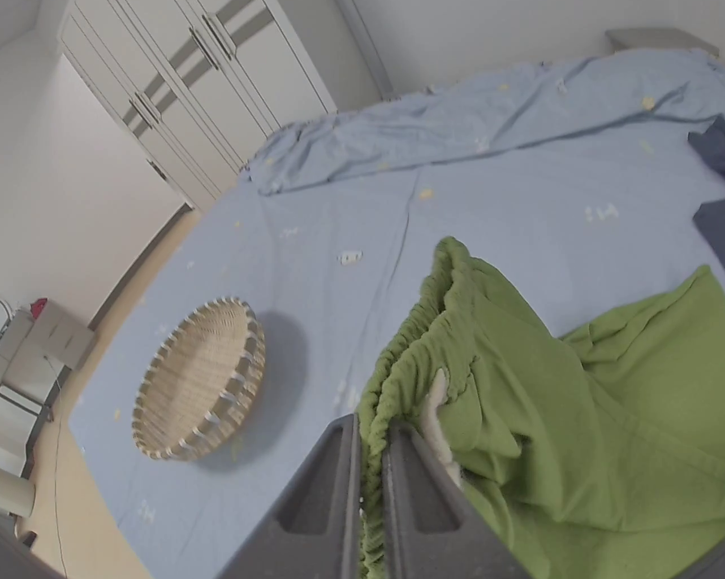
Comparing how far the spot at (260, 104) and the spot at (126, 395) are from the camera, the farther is the spot at (260, 104).
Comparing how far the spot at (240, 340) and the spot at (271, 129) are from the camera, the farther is the spot at (271, 129).
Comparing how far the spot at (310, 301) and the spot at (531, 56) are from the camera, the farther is the spot at (531, 56).
